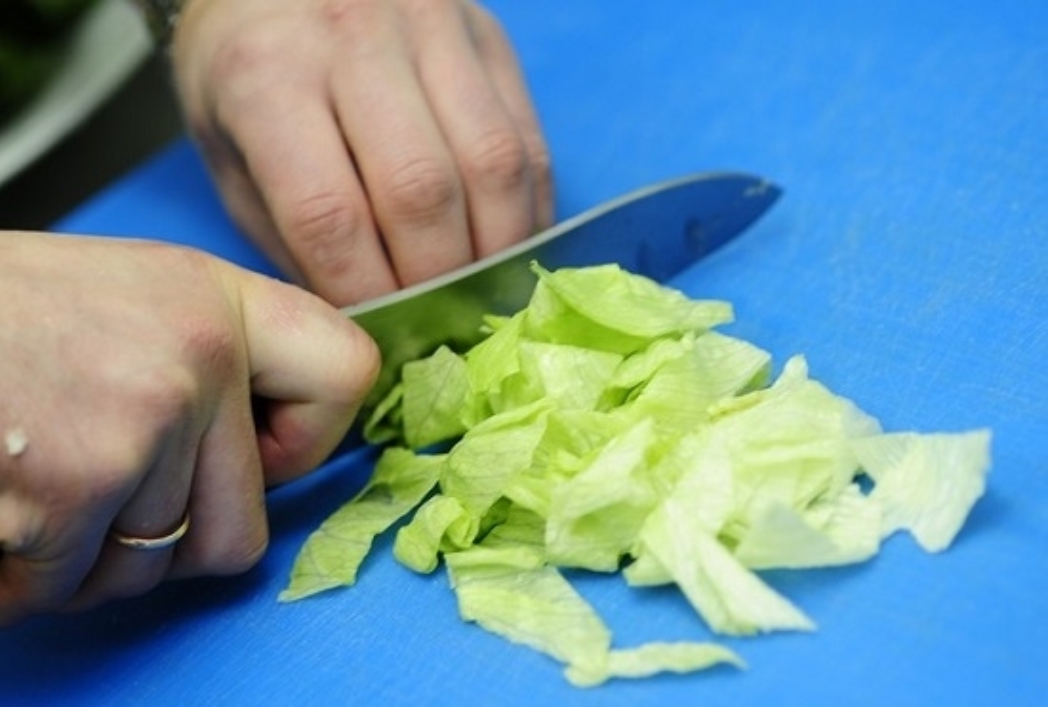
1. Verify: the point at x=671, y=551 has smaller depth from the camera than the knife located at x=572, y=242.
Yep
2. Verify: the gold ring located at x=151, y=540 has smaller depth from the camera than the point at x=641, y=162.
Yep
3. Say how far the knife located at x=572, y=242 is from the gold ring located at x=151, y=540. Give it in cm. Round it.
Approx. 16 centimetres
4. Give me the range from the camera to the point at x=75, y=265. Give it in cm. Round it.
Approx. 57 centimetres
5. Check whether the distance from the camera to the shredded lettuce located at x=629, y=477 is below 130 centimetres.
Yep
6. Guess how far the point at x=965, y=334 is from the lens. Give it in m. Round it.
Approx. 0.62 metres
